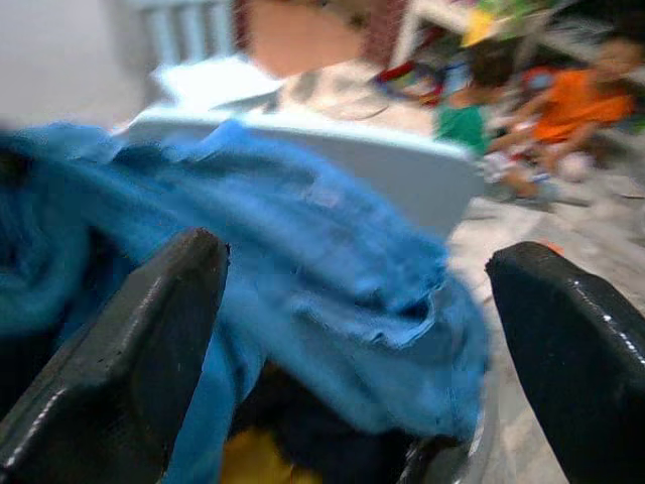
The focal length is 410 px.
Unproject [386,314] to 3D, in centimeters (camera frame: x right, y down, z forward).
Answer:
(3.3, 3.9, 21.8)

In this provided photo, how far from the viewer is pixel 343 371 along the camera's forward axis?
222 millimetres

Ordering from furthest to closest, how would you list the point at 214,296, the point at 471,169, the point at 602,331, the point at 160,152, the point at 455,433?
the point at 471,169 → the point at 455,433 → the point at 160,152 → the point at 214,296 → the point at 602,331

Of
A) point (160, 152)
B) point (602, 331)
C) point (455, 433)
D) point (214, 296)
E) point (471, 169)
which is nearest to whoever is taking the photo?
point (602, 331)

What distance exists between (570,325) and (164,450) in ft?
0.25

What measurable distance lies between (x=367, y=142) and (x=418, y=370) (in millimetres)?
236

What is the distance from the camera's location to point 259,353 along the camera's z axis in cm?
20.3

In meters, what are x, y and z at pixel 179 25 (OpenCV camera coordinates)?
(-0.405, -0.602, 1.146)

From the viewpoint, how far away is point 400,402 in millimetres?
235

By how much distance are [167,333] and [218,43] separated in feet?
4.36

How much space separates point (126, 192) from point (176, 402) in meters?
0.14

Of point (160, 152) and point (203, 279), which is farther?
point (160, 152)

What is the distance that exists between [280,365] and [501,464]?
32.10 inches

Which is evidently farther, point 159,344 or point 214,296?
point 214,296

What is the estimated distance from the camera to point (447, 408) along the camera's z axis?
0.817 ft

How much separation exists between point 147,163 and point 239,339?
0.10m

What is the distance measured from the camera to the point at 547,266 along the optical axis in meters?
0.08

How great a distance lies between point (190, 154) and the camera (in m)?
0.21

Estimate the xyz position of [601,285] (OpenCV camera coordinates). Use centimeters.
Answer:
(5.0, 0.8, 7.4)

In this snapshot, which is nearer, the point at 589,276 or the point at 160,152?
the point at 589,276

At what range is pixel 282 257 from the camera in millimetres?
212

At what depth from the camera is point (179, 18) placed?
3.724ft

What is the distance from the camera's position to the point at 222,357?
0.20 m
